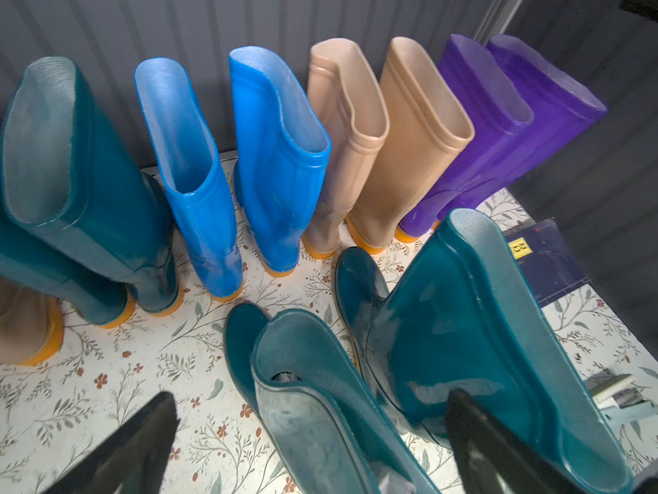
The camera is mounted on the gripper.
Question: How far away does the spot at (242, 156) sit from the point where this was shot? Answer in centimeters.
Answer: 34.0

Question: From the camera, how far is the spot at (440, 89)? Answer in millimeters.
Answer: 310

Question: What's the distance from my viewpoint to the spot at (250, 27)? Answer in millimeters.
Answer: 439

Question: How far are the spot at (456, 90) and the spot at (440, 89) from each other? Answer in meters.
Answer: 0.057

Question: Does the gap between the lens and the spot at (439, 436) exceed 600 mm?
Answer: no

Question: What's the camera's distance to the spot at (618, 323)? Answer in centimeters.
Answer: 52.9

